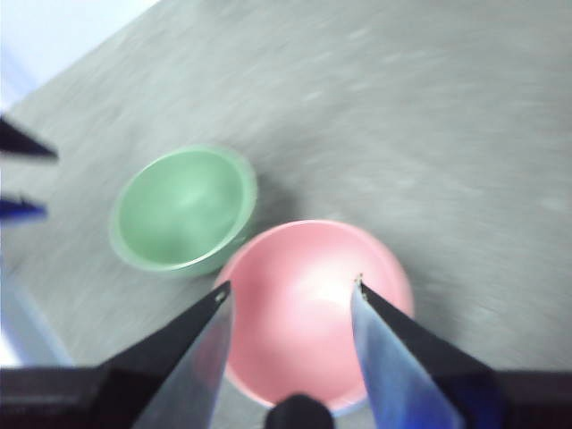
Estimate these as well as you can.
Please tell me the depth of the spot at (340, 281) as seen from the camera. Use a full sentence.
Relative to the camera, the spot at (340, 281) sits at a depth of 36.4cm.

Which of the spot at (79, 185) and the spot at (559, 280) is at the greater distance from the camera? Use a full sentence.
Given the spot at (79, 185) and the spot at (559, 280), the farther one from the lens is the spot at (79, 185).

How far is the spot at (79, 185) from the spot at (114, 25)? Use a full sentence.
Measured point to point, the spot at (79, 185) and the spot at (114, 25) are 38.9cm apart.

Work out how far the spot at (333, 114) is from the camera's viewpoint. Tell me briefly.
The depth of the spot at (333, 114) is 53.0cm.

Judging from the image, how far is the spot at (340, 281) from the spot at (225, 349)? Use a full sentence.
The distance from the spot at (340, 281) to the spot at (225, 349) is 25.6cm.

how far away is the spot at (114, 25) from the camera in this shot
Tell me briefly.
The depth of the spot at (114, 25) is 77.3cm.

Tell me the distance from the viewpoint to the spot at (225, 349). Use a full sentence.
From the viewpoint of this photo, the spot at (225, 349) is 11.6cm away.

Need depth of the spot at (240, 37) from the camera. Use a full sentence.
The z-distance from the camera to the spot at (240, 37) is 67.1cm.

